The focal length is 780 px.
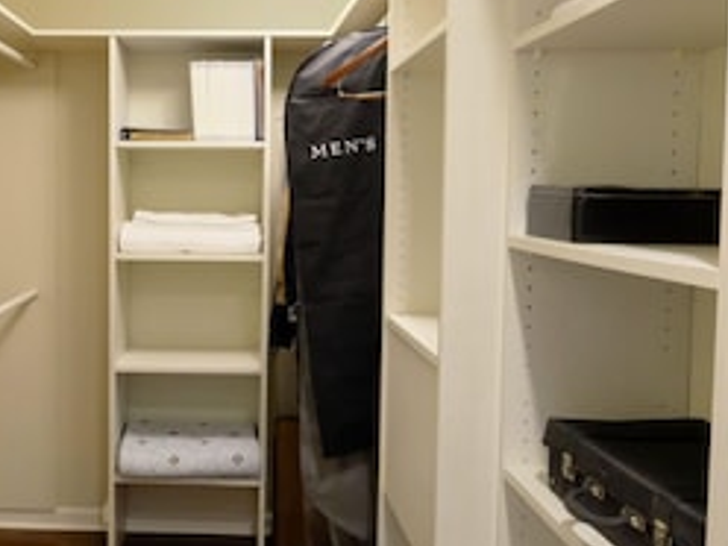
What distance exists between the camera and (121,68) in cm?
274

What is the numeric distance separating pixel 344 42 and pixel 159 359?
1.37m

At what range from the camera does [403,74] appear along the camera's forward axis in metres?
1.78

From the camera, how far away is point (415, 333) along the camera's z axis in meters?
1.60

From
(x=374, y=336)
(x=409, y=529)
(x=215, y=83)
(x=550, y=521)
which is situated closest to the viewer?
(x=550, y=521)

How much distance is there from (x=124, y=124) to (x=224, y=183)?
1.48 feet

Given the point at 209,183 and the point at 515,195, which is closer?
the point at 515,195

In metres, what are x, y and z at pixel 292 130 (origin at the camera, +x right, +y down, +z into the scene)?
(-0.22, -0.40, 2.15)

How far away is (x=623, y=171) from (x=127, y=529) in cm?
252

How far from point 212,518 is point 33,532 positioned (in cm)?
73

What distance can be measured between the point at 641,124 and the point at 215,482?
201 centimetres

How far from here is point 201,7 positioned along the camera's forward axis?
299 centimetres

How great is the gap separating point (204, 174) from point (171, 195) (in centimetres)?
15

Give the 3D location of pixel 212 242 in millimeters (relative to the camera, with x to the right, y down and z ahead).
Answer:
(-561, -113, 2754)

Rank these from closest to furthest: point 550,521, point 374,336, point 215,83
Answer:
point 550,521 < point 374,336 < point 215,83

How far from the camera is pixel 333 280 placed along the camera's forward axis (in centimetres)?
212

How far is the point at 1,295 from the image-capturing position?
293 cm

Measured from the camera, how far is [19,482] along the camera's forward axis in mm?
3014

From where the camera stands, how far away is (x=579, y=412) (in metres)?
1.35

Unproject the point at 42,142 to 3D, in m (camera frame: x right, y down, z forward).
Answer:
(-1.28, -0.52, 2.91)

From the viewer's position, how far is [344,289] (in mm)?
2123

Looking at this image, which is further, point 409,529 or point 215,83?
point 215,83

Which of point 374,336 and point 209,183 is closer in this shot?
point 374,336
